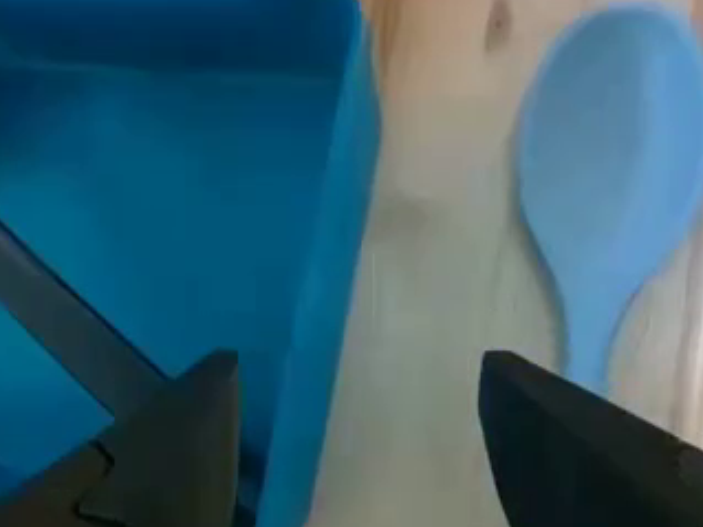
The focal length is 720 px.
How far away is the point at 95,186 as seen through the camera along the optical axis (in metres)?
0.286

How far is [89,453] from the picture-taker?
0.230 ft

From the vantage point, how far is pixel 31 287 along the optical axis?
0.751 ft

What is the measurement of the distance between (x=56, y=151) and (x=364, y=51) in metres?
0.157

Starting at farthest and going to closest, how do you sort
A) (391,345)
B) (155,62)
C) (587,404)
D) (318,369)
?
(155,62), (391,345), (318,369), (587,404)

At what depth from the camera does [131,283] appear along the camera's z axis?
275mm

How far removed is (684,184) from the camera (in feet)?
0.713

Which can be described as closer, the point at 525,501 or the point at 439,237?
the point at 525,501

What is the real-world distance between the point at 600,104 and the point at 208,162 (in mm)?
142

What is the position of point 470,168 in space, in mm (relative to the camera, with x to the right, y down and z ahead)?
(40, -33, 249)

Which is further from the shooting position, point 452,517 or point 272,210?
point 272,210

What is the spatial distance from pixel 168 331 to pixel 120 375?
0.137 ft

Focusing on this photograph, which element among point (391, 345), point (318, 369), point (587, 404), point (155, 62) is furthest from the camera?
point (155, 62)

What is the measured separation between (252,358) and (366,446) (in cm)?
5.2

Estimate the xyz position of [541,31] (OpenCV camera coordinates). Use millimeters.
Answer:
(65, -80, 251)

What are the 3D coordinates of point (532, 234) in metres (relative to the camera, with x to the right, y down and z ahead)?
(0.059, -0.009, 0.240)

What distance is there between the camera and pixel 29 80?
0.994 feet

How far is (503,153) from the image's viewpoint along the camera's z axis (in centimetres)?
24.7

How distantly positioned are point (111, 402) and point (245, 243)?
0.076 m

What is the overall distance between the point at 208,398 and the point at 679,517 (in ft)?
0.167

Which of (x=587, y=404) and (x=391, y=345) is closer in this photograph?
(x=587, y=404)

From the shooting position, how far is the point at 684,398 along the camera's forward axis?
0.726ft

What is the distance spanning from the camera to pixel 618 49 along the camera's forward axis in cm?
22.9
